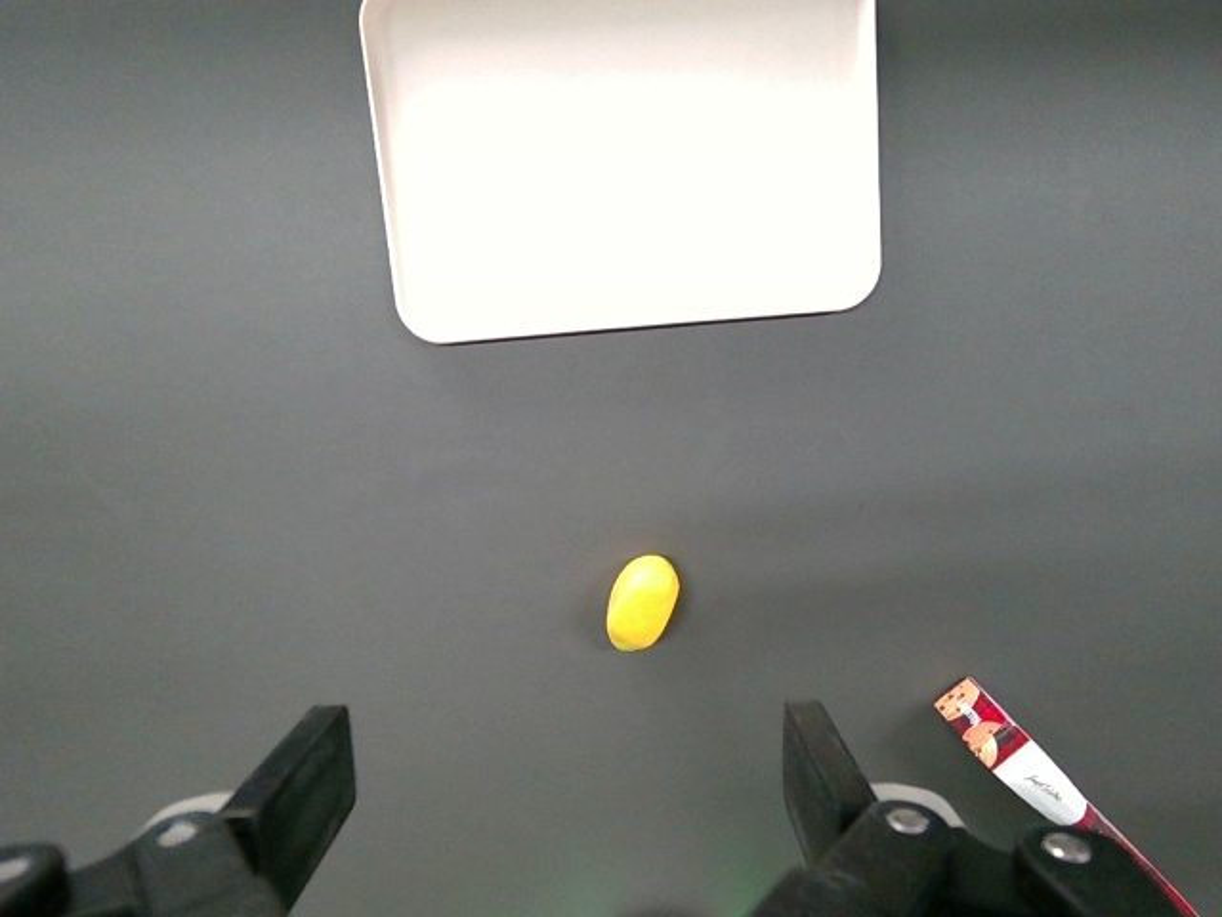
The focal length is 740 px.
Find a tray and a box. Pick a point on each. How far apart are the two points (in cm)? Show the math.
Tray: at (629, 163), depth ≈ 56.3 cm
Box: at (1043, 782), depth ≈ 57.2 cm
Gap across the image ≈ 57.6 cm
Depth gap = 57.2 − 56.3 = 0.9 cm
Total distance = √(gap across the image² + depth gap²) = √(57.6² + 0.9²) = 57.6 cm
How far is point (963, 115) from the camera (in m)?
0.563
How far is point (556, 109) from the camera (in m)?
0.557
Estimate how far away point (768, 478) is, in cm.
61.7
